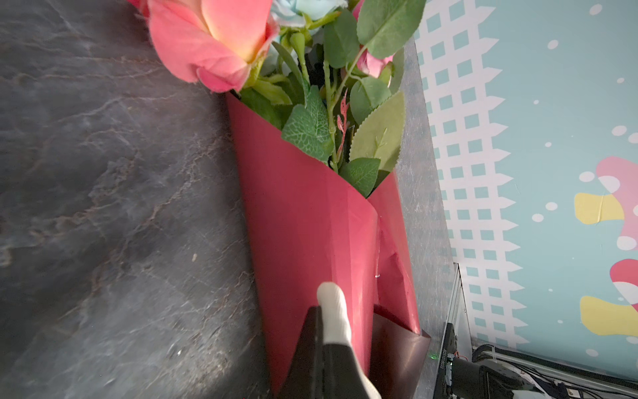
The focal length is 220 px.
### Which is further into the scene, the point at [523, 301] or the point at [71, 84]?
The farther one is the point at [523, 301].

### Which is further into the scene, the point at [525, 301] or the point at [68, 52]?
The farther one is the point at [525, 301].

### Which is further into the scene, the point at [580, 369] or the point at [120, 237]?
The farther one is the point at [580, 369].

